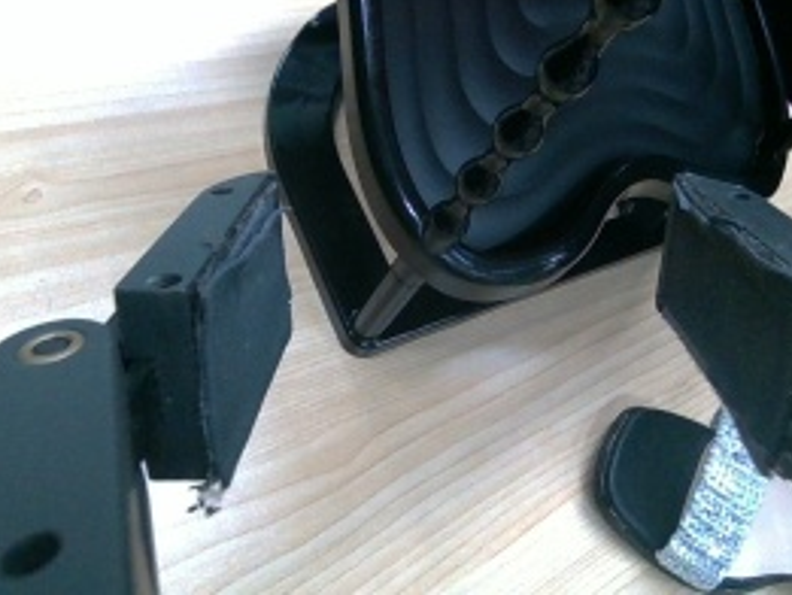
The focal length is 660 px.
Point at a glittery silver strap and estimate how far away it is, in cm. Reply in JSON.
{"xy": [717, 517], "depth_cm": 33.4}
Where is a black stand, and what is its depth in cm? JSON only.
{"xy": [550, 62], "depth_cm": 18.2}
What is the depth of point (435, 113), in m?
0.27
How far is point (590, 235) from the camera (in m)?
0.29
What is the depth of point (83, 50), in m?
0.36
